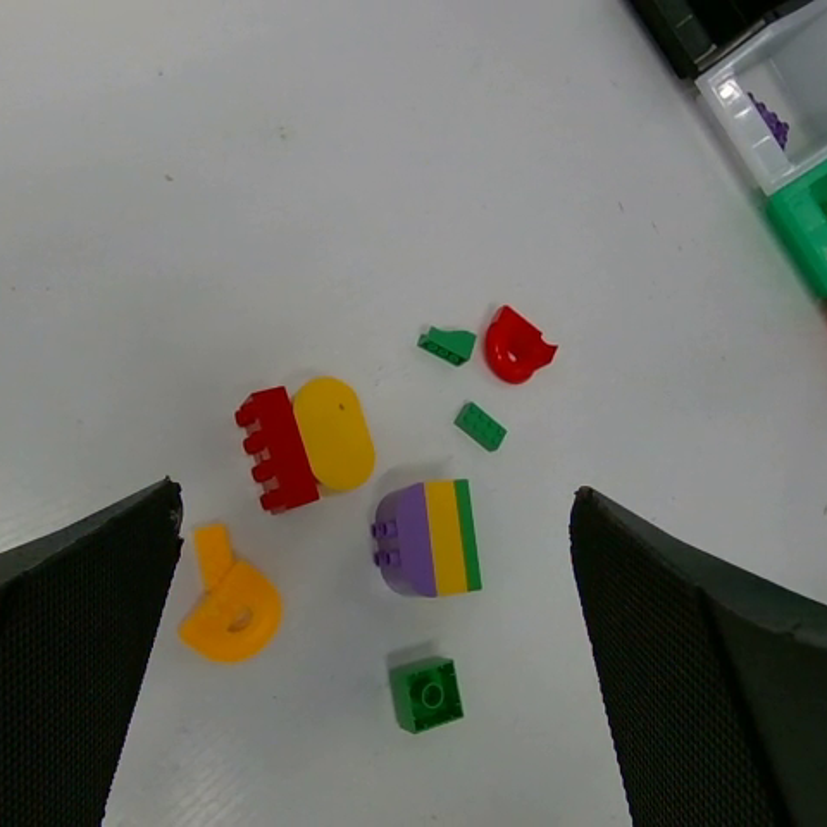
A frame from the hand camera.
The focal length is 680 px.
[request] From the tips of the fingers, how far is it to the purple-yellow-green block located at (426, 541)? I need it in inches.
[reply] about 9.1 inches
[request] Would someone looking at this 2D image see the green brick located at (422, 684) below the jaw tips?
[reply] yes
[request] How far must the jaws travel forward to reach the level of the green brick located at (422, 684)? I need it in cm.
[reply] about 4.0 centimeters
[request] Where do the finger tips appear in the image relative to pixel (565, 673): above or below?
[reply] above
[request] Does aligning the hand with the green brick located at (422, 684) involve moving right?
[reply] yes
